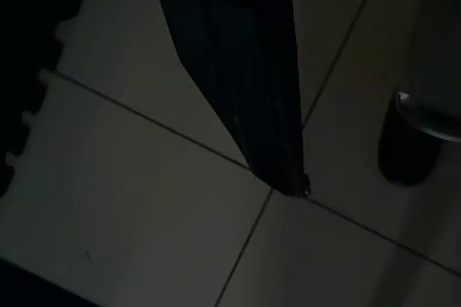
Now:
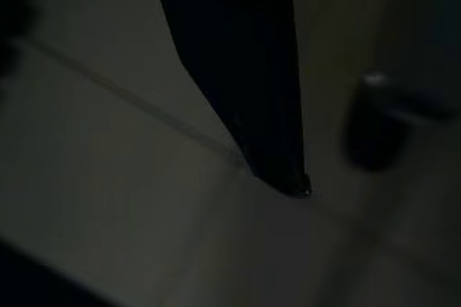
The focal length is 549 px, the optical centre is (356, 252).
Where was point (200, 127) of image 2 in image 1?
[236, 152]
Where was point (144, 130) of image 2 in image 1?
[181, 158]
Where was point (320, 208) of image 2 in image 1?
[363, 226]
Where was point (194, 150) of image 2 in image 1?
[232, 175]
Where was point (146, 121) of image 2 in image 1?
[182, 148]
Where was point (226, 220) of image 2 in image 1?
[268, 244]
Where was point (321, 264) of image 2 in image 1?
[367, 282]
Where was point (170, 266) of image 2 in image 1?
[215, 293]
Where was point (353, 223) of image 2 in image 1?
[397, 239]
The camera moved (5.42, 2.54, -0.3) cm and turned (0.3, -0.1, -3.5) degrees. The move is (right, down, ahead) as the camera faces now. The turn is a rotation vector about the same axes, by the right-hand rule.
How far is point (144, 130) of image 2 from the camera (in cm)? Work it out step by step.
Match in image 1: (181, 158)
Lens distortion: small
Corrected for the turn = (181, 158) rotated by (-0.3, 0.1, 3.5) degrees = (188, 151)
Parallax in x = 188 − 144 = 44 px
Pixels from centre = 188 − 356 = -168 px
Depth = (focal length × move right − pixels from centre × move ahead) ÷ parallax = (549 × 5.42 − (-168) × (-0.3)) ÷ 44 = (2975.58 − 50.4) ÷ 44 = 2925.18 ÷ 44 = 66.5 cm
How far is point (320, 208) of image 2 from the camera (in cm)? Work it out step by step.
Match in image 1: (363, 226)
Lens distortion: small
Corrected for the turn = (363, 226) rotated by (-0.3, 0.1, 3.5) degrees = (365, 229)
Parallax in x = 365 − 320 = 45 px
Pixels from centre = 365 − 356 = 9 px
Depth = (focal length × move right − pixels from centre × move ahead) ÷ parallax = (549 × 5.42 − 9 × (-0.3)) ÷ 45 = (2975.58 − (-2.7)) ÷ 45 = 2978.28 ÷ 45 = 66.2 cm
